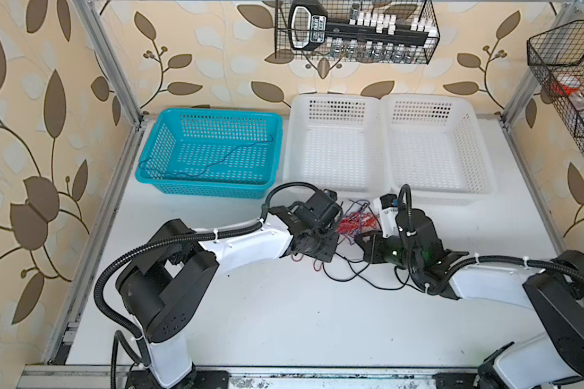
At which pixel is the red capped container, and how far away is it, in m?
(564, 85), 0.816 m
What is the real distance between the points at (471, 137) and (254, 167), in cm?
60.5
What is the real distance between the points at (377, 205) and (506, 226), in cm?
38.2
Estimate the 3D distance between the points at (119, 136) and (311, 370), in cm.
86.4
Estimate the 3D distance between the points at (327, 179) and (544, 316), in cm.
65.5
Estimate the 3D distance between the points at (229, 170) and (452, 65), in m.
0.70
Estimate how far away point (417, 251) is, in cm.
72.0
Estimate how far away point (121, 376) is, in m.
0.78
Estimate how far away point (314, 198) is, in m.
0.72
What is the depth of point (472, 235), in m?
0.97
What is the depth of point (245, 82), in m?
1.17
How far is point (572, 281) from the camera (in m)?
0.51
